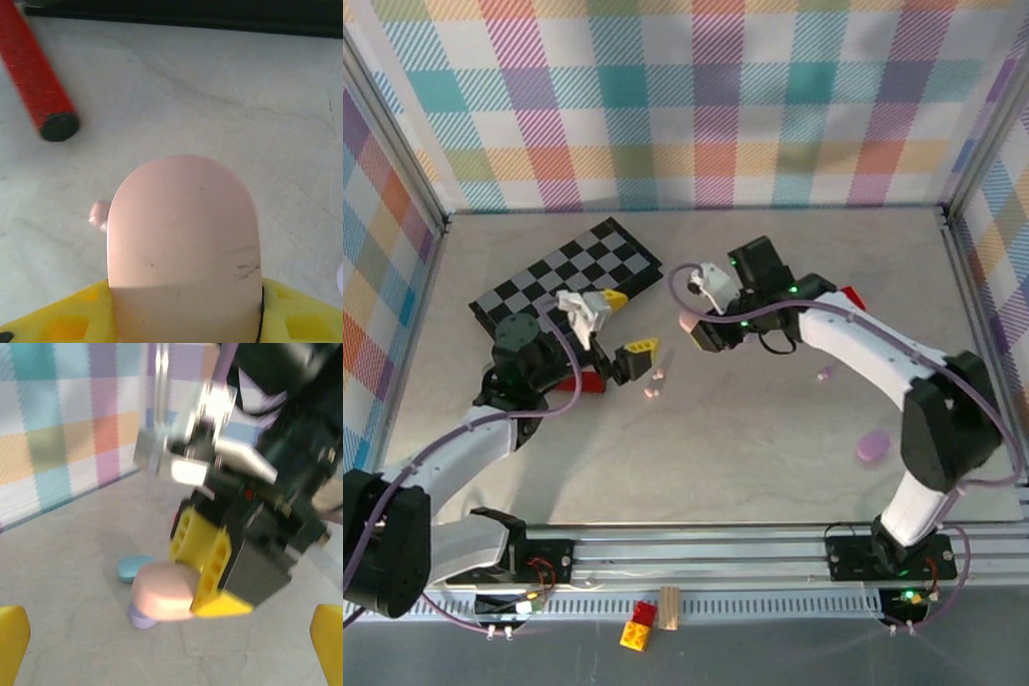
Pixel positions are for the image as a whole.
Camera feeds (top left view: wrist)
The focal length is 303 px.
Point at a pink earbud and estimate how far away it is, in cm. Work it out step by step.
Position in the image: (98, 214)
Opposite edges: (97, 225), (101, 200)
Apparent size = √((101 - 97)² + (225 - 200)²) = 25 px
True size ≈ 2.2 cm
Distance = focal length · true size / apparent size = 303 · 2.2 / 25 = 26.7 cm
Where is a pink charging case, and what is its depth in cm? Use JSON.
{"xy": [183, 246], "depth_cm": 7.6}
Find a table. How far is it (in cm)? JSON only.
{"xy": [246, 115], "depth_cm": 26.3}
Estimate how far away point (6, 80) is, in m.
0.318
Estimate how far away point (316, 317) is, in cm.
6.7
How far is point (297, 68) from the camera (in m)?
0.266
